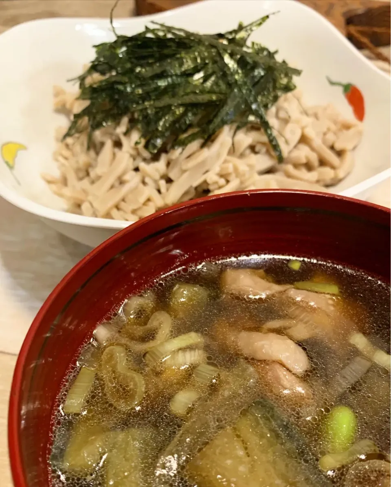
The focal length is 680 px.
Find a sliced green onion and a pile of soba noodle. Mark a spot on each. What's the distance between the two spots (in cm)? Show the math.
Sliced green onion: at (121, 379), depth ≈ 21.4 cm
Pile of soba noodle: at (197, 164), depth ≈ 27.4 cm
Offset across the image ≈ 7.8 cm
Depth offset = 27.4 - 21.4 = 6.0 cm
Straight-line distance = sqrt(offset across the image^2 + depth offset^2) = sqrt(7.8^2 + 6.0^2) = 9.8 cm
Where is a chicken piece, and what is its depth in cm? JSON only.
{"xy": [273, 350], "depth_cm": 21.7}
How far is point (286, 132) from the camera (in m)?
0.290
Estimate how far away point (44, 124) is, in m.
0.304
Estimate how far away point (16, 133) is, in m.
0.285
